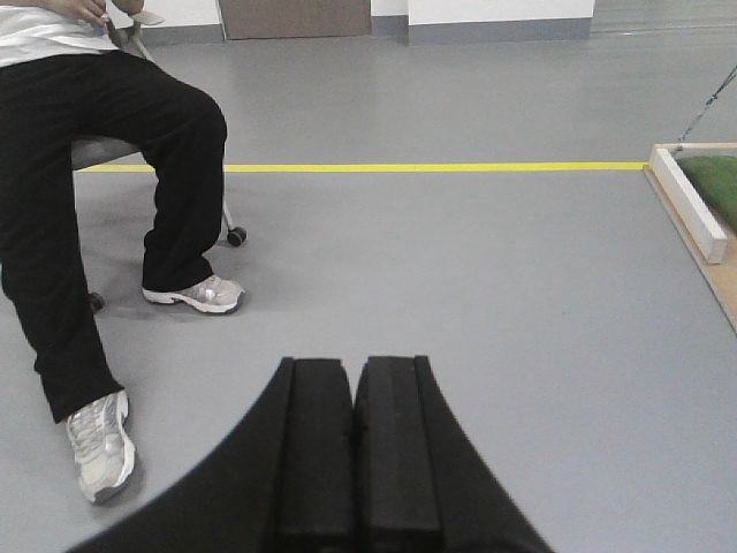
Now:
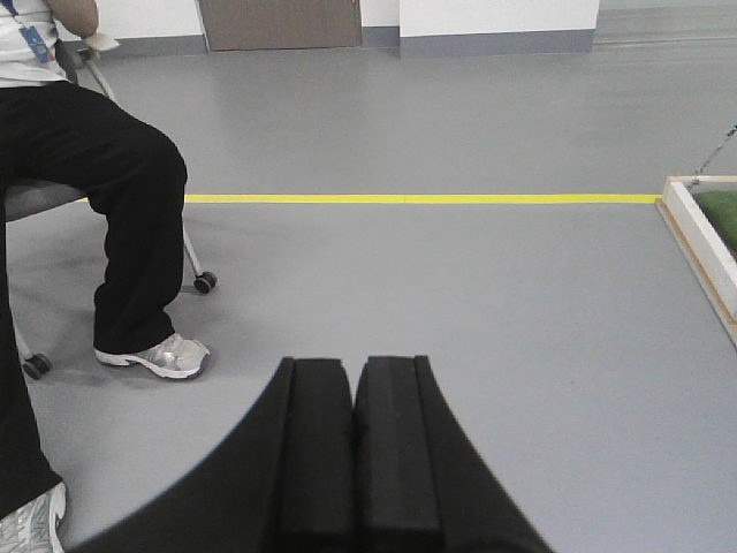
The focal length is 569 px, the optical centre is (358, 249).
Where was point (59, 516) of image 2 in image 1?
[124, 414]
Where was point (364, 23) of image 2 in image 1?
[373, 13]
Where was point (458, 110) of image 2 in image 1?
[463, 91]
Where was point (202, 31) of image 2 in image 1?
[219, 21]
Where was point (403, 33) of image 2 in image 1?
[411, 22]
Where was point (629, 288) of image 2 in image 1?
[616, 239]
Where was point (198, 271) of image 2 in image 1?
[231, 226]
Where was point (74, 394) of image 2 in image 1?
[126, 326]
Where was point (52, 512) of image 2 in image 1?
[118, 410]
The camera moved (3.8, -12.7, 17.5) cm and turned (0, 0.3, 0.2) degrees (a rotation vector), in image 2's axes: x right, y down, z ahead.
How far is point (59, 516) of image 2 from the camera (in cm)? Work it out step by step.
Match in image 1: (124, 414)
Lens distortion: small
Corrected for the turn = (124, 414) rotated by (0, -0.3, -0.2) degrees = (121, 415)
Parallax in y = 415 - 516 = -101 px
Pixels from centre = 415 - 249 = 166 px
Depth = (focal length × move down - pixels from centre × move ahead) / parallax = (569 × (-12.7) - 166 × 17.5) / (-101) = (-7226.3 - 2905) / (-101) = -10131.3 / (-101) = 100.3 cm
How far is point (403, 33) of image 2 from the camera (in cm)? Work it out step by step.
Match in image 1: (411, 22)
Lens distortion: small
Corrected for the turn = (411, 22) rotated by (0, -0.3, -0.2) degrees = (407, 22)
Parallax in y = 22 - 33 = -11 px
Pixels from centre = 22 - 249 = -227 px
Depth = (focal length × move down - pixels from centre × move ahead) / parallax = (569 × (-12.7) - (-227) × 17.5) / (-11) = (-7226.3 - (-3972.5)) / (-11) = -3253.8 / (-11) = 295.8 cm
